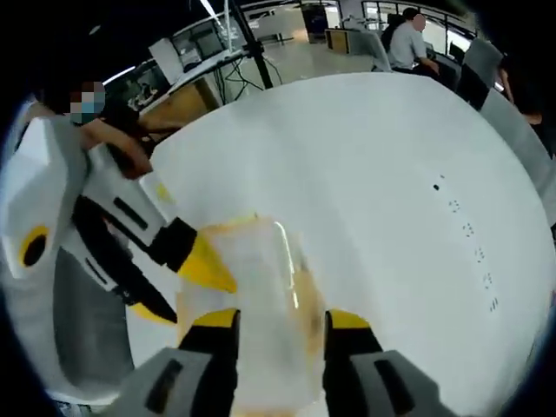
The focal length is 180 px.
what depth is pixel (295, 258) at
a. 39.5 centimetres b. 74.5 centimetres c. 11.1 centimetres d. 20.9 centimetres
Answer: d.
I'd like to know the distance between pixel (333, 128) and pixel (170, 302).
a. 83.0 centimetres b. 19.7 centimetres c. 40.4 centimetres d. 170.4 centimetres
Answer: c.
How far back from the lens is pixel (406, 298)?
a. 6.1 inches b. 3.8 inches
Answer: a.
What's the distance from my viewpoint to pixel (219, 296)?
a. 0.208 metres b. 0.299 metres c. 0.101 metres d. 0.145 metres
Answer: a.
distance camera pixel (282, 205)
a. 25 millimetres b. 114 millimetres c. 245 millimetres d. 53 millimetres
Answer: c.
